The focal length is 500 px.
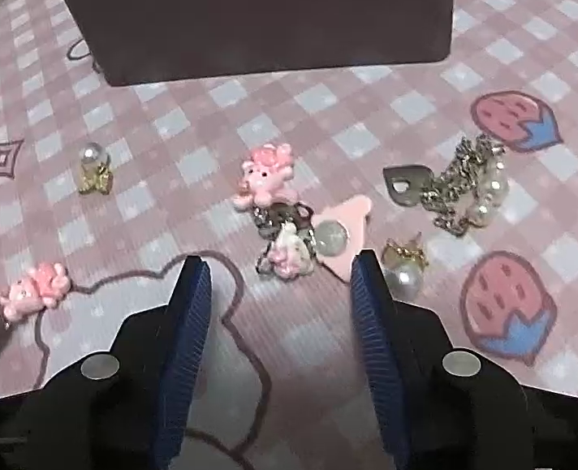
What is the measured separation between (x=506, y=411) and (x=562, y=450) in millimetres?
13

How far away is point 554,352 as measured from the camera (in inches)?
4.62

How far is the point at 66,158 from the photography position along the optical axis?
17.9 centimetres

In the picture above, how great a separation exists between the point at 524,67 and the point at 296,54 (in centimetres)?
8.7

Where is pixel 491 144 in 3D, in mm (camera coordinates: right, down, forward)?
(66, -27, 152)

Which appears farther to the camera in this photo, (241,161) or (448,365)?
(241,161)

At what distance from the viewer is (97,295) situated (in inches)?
5.80

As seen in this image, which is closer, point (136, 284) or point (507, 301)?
point (507, 301)

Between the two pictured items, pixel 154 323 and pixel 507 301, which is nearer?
pixel 154 323

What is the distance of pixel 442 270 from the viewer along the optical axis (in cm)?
13.5

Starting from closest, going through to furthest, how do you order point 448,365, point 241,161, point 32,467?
point 32,467
point 448,365
point 241,161

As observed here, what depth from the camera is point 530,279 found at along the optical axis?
0.13 m

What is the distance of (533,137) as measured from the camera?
151 mm

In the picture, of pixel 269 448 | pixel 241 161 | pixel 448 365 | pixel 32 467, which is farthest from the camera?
pixel 241 161

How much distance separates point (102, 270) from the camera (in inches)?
5.99

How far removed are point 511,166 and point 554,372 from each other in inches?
2.60

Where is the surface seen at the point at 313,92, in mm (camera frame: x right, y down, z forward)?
(9, -51, 176)

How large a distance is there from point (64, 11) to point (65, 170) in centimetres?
12.3

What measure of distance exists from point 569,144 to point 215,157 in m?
0.12

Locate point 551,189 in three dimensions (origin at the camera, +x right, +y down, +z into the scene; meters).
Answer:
(0.081, -0.011, 0.141)

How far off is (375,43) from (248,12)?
0.155 feet

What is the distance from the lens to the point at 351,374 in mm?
125

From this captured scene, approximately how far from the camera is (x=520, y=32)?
17.6 centimetres
